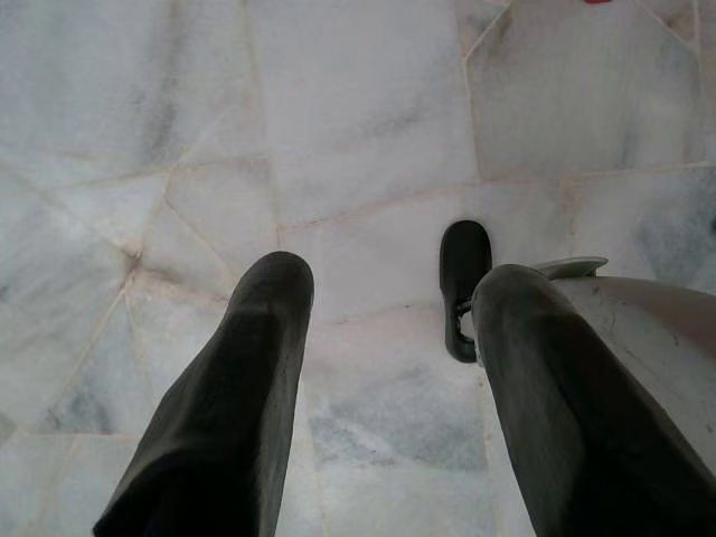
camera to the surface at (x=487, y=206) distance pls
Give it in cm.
Its depth is about 63.7 cm.
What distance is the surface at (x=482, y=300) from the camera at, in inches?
4.0 in.
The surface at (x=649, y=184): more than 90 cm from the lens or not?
no
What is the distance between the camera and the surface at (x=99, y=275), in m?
The camera is 0.670 m from the surface at (x=99, y=275).
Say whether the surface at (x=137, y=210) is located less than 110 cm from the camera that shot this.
yes
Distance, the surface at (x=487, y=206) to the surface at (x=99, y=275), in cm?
About 57.3 cm.
